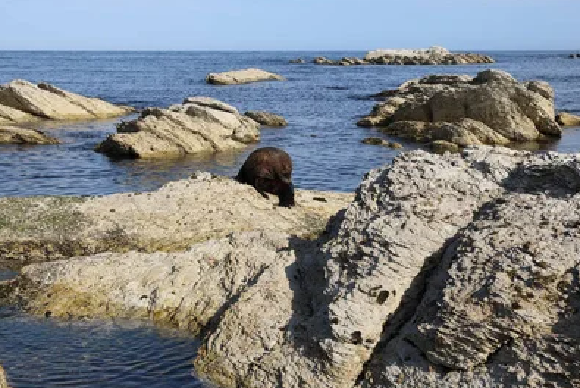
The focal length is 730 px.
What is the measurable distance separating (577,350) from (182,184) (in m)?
15.4

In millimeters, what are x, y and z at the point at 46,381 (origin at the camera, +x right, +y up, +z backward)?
(-3926, -3013, -11796)

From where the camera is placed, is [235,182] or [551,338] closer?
[551,338]

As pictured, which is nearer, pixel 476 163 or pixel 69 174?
pixel 476 163

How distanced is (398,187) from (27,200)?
13.4 m

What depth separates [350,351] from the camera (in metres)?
10.8

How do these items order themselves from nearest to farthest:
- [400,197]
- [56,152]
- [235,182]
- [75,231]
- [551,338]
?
1. [551,338]
2. [400,197]
3. [75,231]
4. [235,182]
5. [56,152]

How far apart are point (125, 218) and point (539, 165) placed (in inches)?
472

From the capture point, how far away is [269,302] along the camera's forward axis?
12.7m

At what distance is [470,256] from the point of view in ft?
34.5

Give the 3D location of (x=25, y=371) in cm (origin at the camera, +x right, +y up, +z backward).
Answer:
(-438, -293, -1212)

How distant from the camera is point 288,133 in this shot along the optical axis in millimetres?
52424

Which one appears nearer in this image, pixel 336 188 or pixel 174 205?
pixel 174 205

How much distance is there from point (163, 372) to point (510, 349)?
5.76 metres

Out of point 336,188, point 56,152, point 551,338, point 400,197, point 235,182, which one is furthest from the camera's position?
point 56,152

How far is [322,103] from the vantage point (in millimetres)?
76602

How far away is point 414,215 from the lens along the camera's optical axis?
12.0 meters

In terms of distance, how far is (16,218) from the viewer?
67.2 feet

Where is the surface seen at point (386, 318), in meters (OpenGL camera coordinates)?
(1.46, -1.87, -11.08)

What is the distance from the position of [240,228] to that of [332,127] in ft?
121

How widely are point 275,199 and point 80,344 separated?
11.2 metres

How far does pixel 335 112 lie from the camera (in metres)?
67.4

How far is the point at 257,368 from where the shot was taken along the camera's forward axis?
1162 centimetres
